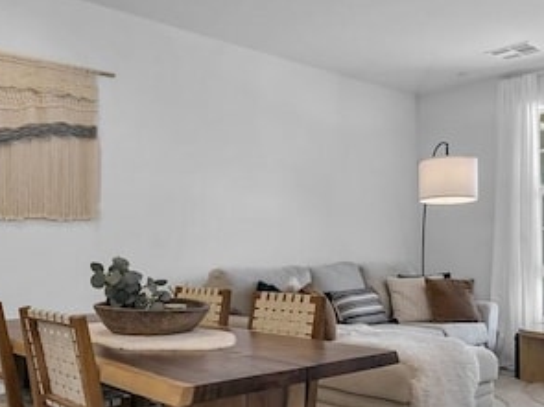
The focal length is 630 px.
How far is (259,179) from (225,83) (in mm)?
795

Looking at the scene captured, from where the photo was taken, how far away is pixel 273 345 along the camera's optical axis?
230cm

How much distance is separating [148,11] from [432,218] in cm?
370

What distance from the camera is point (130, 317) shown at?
2.28m

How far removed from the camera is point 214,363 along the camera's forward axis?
188 cm

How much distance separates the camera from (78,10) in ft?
13.2

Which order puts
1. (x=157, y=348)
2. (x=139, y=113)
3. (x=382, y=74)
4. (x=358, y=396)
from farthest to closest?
(x=382, y=74)
(x=139, y=113)
(x=358, y=396)
(x=157, y=348)

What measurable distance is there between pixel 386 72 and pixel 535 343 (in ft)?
8.71

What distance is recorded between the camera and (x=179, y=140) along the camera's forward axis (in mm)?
4545

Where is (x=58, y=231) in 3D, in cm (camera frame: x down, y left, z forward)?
(17, 132, 377)

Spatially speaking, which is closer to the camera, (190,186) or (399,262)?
(190,186)

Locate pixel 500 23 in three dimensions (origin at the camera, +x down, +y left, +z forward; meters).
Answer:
(-1.25, -1.58, 4.76)

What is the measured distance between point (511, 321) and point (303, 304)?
12.3 feet

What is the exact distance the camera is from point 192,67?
4.69 meters

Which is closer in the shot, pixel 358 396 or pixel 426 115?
pixel 358 396

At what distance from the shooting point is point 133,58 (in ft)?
14.1

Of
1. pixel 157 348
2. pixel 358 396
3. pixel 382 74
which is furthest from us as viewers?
pixel 382 74

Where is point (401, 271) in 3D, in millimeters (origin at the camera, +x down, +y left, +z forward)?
(663, -1214, 6158)

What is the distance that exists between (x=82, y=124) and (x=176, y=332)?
6.60 ft

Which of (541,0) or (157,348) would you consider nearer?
(157,348)

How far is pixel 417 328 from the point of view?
494 centimetres

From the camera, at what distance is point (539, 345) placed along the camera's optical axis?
17.2 feet

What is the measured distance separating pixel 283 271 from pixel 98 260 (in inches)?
61.4
